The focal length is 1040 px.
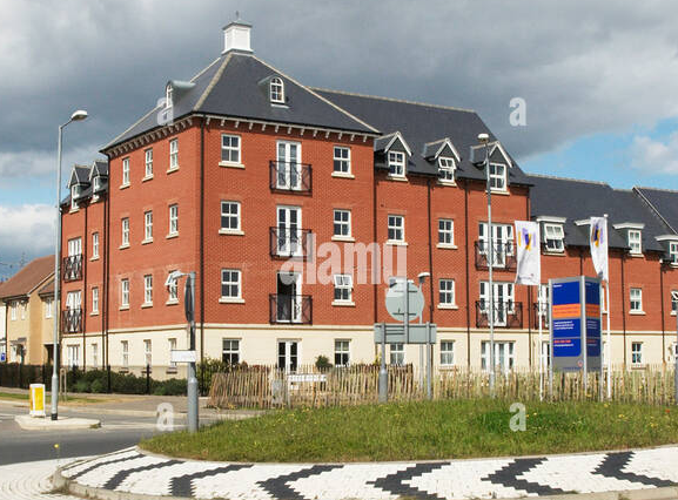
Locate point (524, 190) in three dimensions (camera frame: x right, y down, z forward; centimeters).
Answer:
(1037, -329, 5832)

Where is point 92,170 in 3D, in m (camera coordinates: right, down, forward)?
(-14.00, -4.46, 59.40)

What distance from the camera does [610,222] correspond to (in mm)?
64448

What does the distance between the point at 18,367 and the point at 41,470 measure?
48008 millimetres

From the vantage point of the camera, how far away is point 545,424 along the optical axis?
1511cm

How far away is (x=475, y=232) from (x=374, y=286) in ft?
24.8

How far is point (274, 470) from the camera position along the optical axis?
13478 millimetres

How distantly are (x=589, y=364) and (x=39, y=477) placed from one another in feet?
52.7

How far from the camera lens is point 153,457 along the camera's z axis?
15.3m

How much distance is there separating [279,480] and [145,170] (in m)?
40.8

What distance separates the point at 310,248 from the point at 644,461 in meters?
37.3

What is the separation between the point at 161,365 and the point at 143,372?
1.14 meters

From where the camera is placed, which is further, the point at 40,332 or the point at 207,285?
the point at 40,332

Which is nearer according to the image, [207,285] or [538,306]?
[207,285]

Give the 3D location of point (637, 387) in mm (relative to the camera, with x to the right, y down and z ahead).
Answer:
(10067, 4658, 34755)

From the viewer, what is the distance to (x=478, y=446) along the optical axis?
557 inches

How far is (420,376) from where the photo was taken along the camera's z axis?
39.6m

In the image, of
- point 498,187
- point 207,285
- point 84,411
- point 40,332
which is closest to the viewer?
point 84,411

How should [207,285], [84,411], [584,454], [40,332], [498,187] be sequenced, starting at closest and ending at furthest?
[584,454] → [84,411] → [207,285] → [498,187] → [40,332]

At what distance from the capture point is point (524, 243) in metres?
37.1

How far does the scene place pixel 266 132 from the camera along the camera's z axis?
4944cm

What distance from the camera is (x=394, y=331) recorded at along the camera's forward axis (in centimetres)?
1796

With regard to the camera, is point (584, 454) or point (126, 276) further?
point (126, 276)
